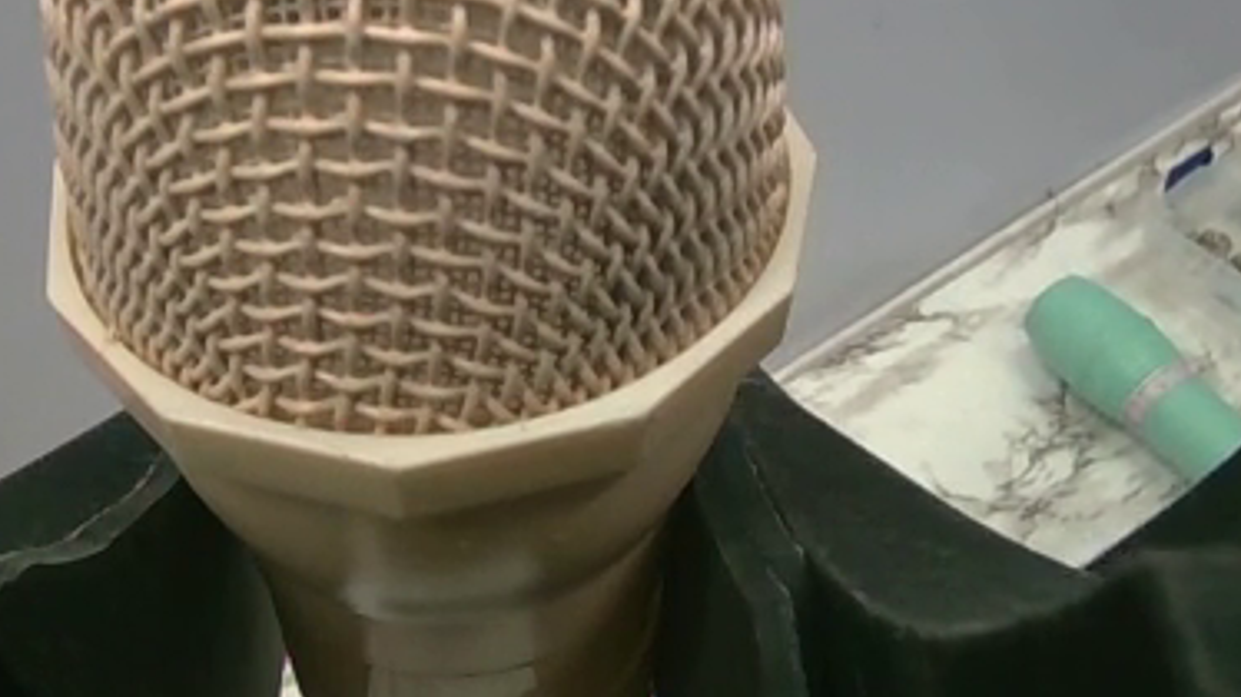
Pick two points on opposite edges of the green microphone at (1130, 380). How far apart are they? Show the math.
Real size ≈ 4.2 cm
Edges: (1100, 411), (1170, 340)
Apparent size = √((1170 − 1100)² + (411 − 340)²) = 100 px
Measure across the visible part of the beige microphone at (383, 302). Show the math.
Real size ≈ 4.5 cm
Edges: (62, 314), (791, 287)
Apparent size = √((791 − 62)² + (314 − 287)²) = 729 px
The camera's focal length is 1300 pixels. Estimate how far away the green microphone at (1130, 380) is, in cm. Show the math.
Depth = focal length × real size ÷ apparent size = 1300 × 4.2 ÷ 100 = 54.6 cm
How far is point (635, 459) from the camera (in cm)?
7.4
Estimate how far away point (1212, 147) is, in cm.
66.8
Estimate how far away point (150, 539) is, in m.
0.08
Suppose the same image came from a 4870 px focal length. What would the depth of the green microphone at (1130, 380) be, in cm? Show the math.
Depth = focal length × real size ÷ apparent size = 4870 × 4.2 ÷ 100 = 204.5 cm
